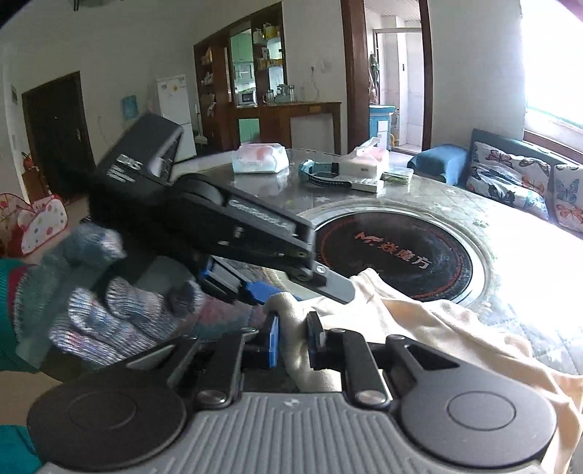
Compared with the round table near (516,262), is pixel (191,76) closer to the camera?
No.

Compared with pixel (451,104), is pixel (447,187) closer to the camera?
Yes.

Compared with pixel (499,237), is pixel (412,44) closer to the camera?
No.

Tell me the distance from the viewpoint to pixel (319,92).
Roughly 2.40 metres.

Camera-to-pixel (332,139) range?
Roughly 2.54 metres.

